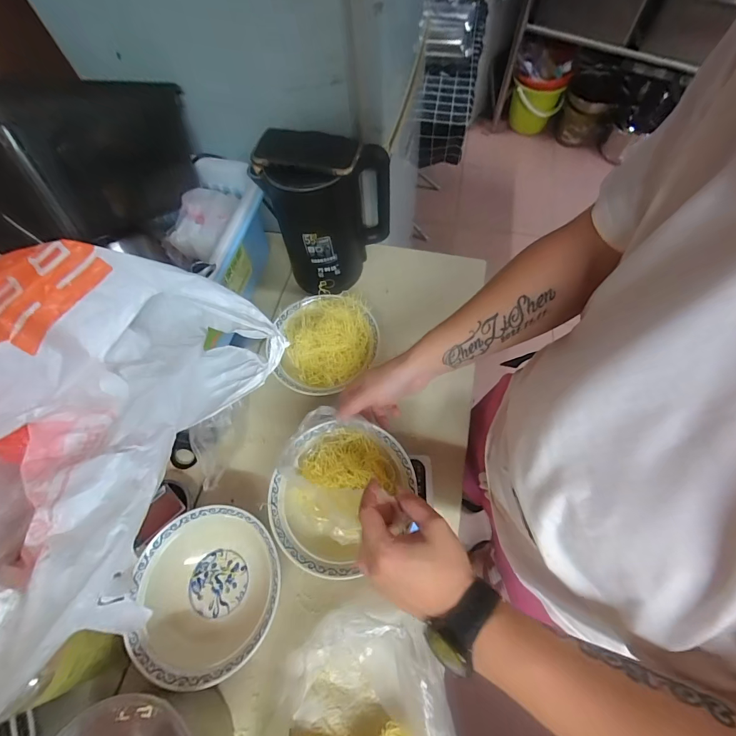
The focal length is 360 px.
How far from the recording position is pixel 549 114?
193.6 cm

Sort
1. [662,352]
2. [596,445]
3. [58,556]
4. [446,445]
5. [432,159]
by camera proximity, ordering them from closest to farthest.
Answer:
[662,352] → [596,445] → [58,556] → [446,445] → [432,159]

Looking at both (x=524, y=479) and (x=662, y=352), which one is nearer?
(x=662, y=352)

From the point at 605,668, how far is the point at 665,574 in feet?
0.271

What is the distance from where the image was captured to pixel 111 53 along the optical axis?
1.915 feet

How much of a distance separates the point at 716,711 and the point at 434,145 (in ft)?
4.074

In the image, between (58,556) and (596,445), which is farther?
(58,556)

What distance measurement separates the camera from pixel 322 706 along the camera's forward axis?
46.5 centimetres

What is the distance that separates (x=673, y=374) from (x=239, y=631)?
1.764 feet

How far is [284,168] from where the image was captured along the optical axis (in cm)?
51.5

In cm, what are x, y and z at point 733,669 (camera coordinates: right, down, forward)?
(26.3, 21.5, 26.1)

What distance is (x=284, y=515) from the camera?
472mm

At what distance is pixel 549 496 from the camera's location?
312mm

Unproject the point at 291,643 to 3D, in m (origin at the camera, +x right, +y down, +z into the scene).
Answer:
(-0.098, 0.357, 0.492)

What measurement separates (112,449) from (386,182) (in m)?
0.539

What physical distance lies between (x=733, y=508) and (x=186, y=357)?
0.498m

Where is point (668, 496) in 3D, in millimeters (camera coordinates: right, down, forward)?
(200, 85, 237)

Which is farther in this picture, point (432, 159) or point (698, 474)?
point (432, 159)

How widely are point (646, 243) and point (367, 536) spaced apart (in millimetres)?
332

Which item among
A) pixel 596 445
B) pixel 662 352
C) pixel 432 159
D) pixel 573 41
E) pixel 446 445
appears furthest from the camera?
pixel 573 41

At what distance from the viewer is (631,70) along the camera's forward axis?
1.747 metres

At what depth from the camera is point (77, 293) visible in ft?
1.284

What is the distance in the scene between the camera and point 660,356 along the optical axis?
224mm
